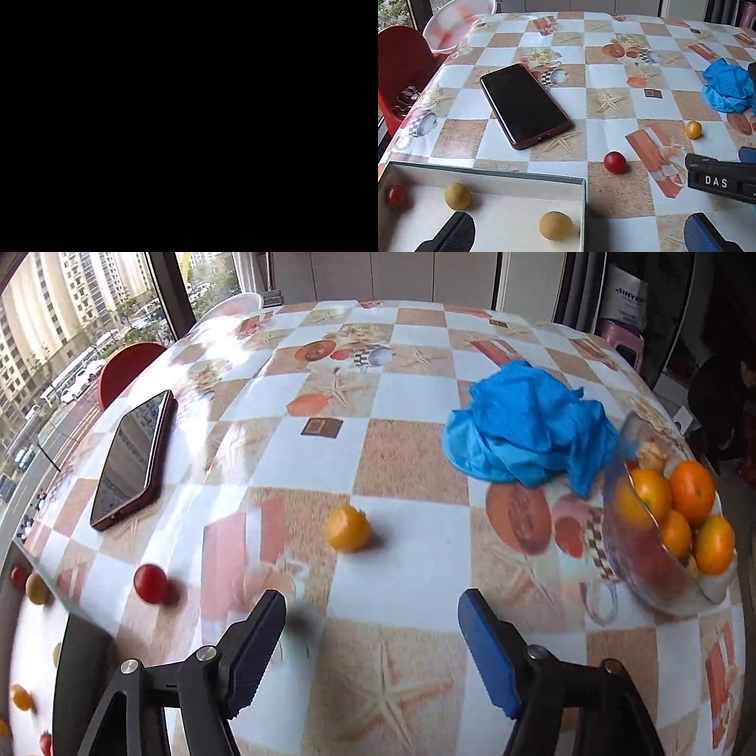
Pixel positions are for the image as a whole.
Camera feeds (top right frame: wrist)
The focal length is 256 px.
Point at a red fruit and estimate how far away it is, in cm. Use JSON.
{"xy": [614, 162], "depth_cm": 25.4}
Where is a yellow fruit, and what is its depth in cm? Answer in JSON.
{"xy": [693, 129], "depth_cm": 28.7}
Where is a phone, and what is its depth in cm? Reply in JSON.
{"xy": [524, 105], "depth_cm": 32.2}
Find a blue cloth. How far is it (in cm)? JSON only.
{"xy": [725, 91], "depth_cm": 33.0}
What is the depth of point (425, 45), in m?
0.830
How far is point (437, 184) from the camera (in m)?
0.235
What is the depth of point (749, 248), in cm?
19.7
